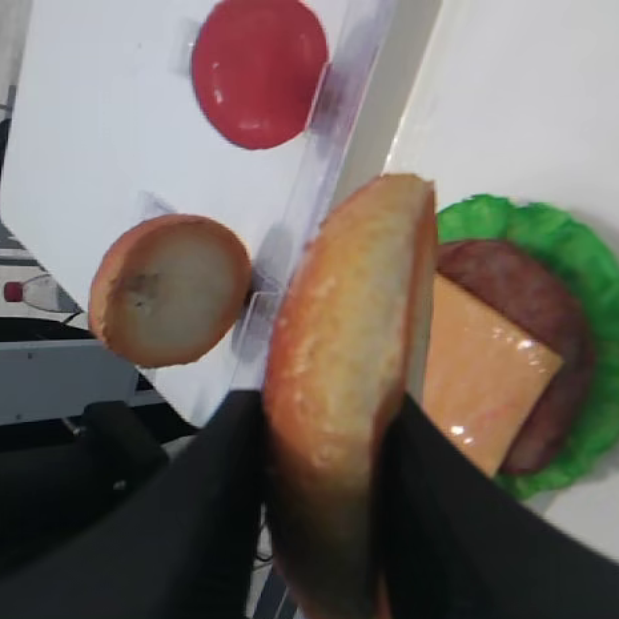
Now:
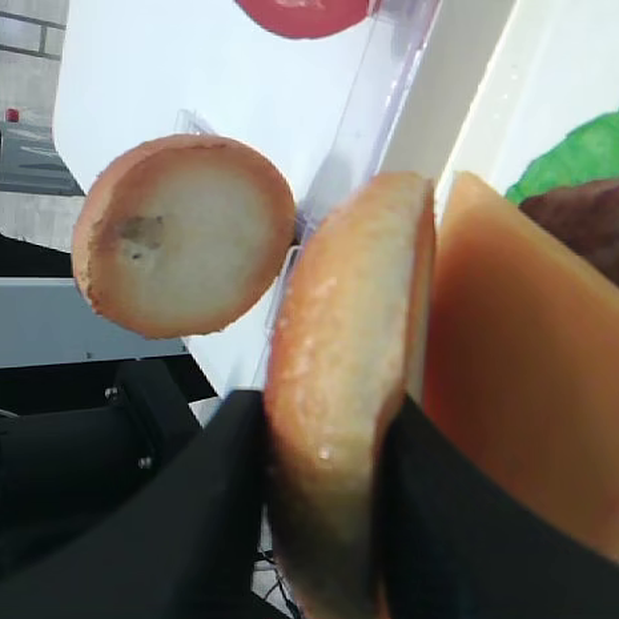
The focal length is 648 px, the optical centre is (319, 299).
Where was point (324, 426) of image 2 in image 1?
moved
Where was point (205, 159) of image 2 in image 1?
[189, 232]
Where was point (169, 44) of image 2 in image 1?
[127, 138]
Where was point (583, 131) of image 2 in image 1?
[444, 213]
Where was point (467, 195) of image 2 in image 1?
hidden
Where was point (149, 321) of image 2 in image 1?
[146, 354]
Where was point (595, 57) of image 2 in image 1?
[449, 166]
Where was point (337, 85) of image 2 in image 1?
[277, 176]
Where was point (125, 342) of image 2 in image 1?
[52, 402]
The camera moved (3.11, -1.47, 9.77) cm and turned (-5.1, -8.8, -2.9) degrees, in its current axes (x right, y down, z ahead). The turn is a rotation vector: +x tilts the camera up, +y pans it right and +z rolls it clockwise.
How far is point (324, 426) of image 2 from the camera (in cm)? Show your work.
Same point in image 1: it moved, so can't triangulate
Depth ≈ 9.3 cm
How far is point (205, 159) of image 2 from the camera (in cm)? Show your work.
Same point in image 1: (189, 232)
Lens distortion: small
Corrected for the turn = (189, 232) rotated by (5.1, 8.8, 2.9) degrees = (294, 171)
Parallax in x = 294 − 205 = 89 px
Pixels from centre = 294 − 319 = -25 px
Depth = (focal length × move right − pixels from centre × move ahead) ÷ parallax = (648 × 3.11 − (-25) × 9.77) ÷ 89 = (2015.28 − (-244.25)) ÷ 89 = 2259.53 ÷ 89 = 25.4 cm
